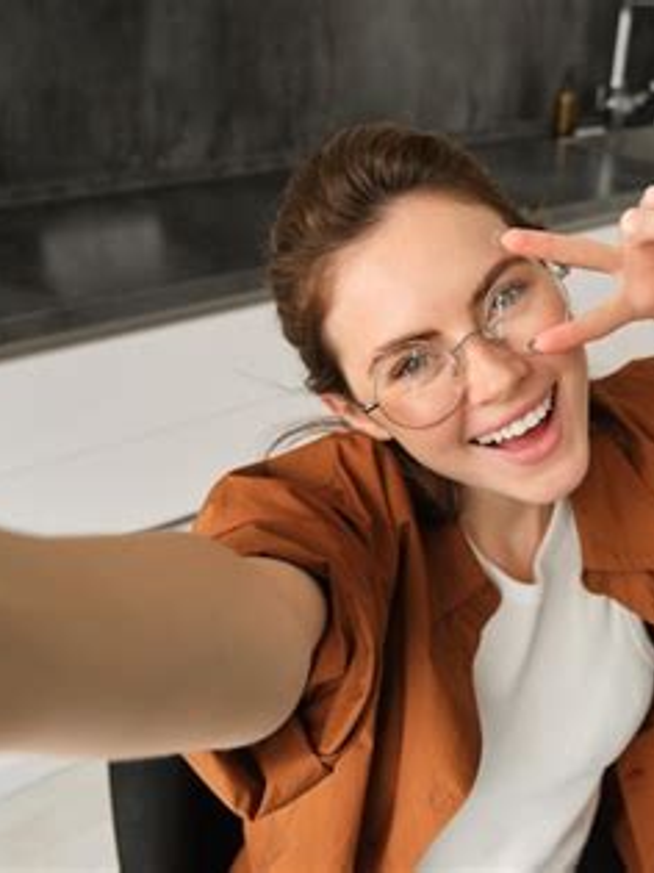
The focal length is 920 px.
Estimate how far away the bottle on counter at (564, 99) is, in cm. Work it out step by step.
Opposite edges: (569, 68), (564, 137)
Real span ≈ 21.2 cm
Span in the image = √((569 - 564)² + (137 - 68)²) = 69 px
Distance = focal length · real span / span in the image = 920 · 21.2 / 69 = 282.7 cm
